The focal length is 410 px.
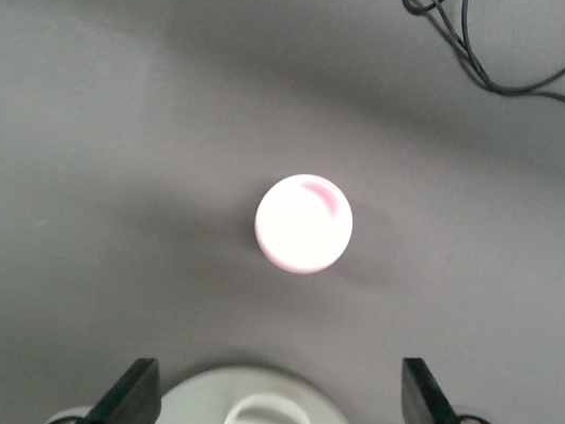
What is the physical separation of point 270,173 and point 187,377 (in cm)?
23.8

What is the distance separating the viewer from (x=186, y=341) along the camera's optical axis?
440 mm

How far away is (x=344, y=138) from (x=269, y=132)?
0.240 feet

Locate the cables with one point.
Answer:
[513,91]

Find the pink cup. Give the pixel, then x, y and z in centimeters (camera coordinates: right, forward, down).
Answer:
(304, 224), at (2.2, 40.4, 1.3)

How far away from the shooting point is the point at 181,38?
406 mm

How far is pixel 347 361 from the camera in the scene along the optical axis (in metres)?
0.43

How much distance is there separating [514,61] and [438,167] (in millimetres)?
119

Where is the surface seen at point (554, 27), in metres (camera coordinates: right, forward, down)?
(0.252, 0.375, -0.171)

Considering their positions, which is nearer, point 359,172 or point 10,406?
point 359,172

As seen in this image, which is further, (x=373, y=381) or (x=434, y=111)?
(x=373, y=381)

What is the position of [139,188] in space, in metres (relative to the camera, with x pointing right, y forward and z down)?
(-0.145, 0.426, -0.024)

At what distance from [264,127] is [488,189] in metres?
0.23

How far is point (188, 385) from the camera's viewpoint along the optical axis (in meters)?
0.41

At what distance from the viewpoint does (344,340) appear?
1.393ft

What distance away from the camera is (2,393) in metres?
0.47

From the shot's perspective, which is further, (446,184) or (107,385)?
(107,385)

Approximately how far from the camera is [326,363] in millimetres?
429

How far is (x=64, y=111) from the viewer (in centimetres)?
42.4
